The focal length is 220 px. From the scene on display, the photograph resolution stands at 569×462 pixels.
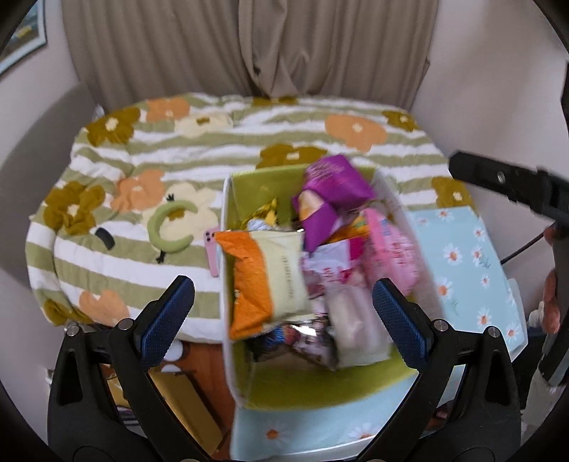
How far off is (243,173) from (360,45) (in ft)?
3.93

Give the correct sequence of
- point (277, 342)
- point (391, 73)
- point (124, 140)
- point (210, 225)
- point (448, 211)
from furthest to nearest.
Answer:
point (391, 73) > point (124, 140) > point (210, 225) > point (448, 211) > point (277, 342)

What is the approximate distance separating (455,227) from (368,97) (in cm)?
112.2

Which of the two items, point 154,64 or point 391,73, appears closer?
point 154,64

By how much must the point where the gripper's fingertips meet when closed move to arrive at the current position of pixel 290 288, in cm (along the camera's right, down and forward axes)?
(0.7, 3.3, 7.7)

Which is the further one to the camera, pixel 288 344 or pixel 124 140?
pixel 124 140

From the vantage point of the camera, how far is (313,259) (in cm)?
25.6

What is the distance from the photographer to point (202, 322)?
507 mm

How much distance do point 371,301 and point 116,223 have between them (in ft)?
2.60

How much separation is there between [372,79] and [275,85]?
62.8cm

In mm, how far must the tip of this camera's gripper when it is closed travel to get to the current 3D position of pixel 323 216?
141

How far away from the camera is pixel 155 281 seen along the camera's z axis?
53.7 cm

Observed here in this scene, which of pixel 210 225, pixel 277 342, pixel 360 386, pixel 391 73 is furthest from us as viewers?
pixel 391 73

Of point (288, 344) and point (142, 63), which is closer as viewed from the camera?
point (288, 344)

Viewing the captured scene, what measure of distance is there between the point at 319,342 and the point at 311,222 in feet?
0.48

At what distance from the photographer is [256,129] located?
0.90 metres

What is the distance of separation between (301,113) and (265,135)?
0.759 ft

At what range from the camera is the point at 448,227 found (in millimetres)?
437

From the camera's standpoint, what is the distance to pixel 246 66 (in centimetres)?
86.0

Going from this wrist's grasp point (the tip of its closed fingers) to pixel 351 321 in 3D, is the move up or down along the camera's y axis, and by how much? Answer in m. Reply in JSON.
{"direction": "down", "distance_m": 0.070}

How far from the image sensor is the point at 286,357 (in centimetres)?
27.7

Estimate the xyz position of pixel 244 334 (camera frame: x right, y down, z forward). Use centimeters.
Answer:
(-4.0, 11.9, 20.1)

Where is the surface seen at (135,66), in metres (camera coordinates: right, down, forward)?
(-0.737, -0.756, 0.695)

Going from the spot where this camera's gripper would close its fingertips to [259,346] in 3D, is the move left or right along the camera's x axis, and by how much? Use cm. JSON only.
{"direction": "left", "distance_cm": 3.2}

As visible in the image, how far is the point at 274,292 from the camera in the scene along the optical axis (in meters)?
0.20

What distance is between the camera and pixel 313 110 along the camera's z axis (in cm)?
98.1

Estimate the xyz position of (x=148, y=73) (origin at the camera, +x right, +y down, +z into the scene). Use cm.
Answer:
(-67.3, -72.7, 75.4)
